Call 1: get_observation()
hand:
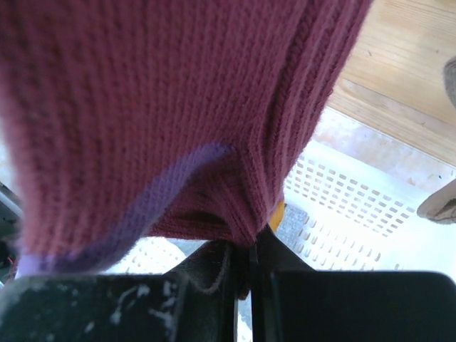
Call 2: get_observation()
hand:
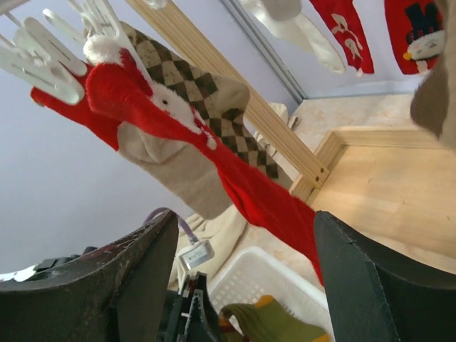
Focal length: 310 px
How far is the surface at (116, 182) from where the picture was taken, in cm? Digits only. 83.0
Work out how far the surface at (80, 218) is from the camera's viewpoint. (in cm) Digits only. 80.7
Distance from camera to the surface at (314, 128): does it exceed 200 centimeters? No.
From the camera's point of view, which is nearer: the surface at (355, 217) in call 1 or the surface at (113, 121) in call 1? surface at (113, 121) in call 1
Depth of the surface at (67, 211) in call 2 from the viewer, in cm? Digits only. 79.2
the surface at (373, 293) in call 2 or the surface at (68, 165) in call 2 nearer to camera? surface at (373, 293) in call 2
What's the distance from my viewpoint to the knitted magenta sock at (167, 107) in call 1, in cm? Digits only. 6.2
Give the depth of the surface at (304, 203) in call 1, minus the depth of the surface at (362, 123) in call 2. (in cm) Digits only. -35.4
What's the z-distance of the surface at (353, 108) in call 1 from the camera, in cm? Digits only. 37.3
